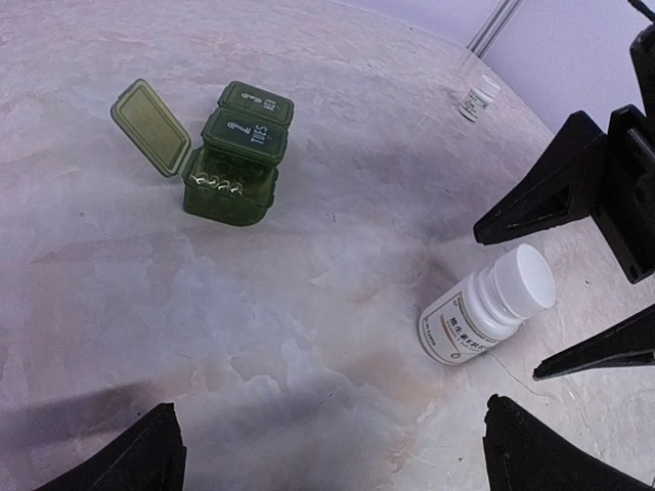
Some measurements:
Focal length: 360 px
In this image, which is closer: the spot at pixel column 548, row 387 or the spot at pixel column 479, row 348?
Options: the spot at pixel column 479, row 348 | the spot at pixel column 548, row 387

the spot at pixel column 479, row 348

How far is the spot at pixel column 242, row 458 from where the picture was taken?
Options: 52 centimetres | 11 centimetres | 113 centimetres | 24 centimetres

11 centimetres

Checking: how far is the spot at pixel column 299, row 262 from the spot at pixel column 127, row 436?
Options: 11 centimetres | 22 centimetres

11 centimetres

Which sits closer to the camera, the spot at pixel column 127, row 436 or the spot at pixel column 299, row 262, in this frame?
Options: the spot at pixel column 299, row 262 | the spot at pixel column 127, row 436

the spot at pixel column 127, row 436

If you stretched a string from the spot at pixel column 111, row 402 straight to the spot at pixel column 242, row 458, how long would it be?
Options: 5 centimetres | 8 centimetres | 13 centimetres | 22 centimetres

5 centimetres

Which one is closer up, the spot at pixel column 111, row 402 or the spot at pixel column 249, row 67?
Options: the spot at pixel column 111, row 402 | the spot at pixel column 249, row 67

the spot at pixel column 111, row 402

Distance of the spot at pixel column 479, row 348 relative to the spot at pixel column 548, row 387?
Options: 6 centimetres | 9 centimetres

9 centimetres

